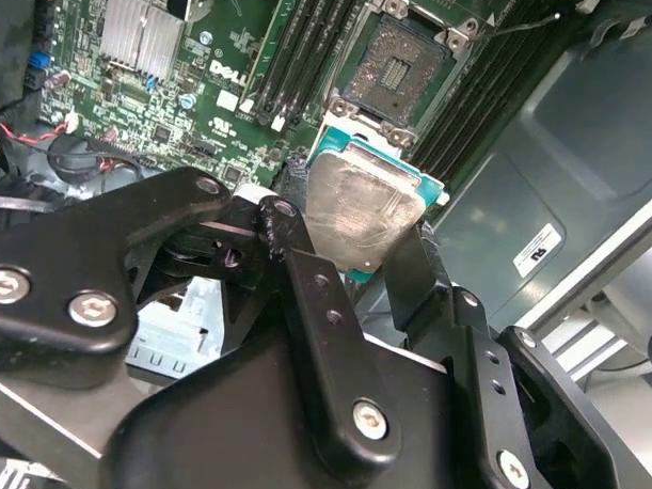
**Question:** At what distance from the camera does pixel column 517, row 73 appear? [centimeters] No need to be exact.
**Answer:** Approximately 28 cm.

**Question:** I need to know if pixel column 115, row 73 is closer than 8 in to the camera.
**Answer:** No

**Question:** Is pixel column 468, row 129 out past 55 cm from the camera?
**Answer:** No

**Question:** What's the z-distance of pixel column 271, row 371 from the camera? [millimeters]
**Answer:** Roughly 71 mm from the viewpoint.

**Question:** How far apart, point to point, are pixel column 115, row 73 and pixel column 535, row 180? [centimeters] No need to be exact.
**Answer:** It comes to 28 cm.

